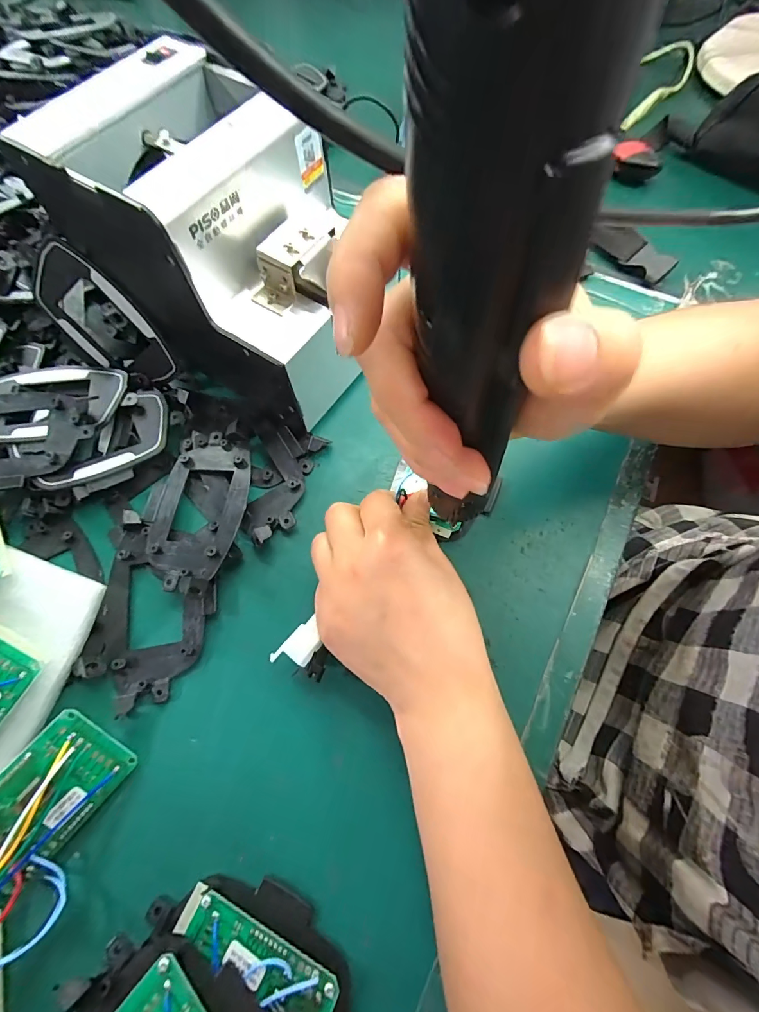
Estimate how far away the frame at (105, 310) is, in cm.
30.0
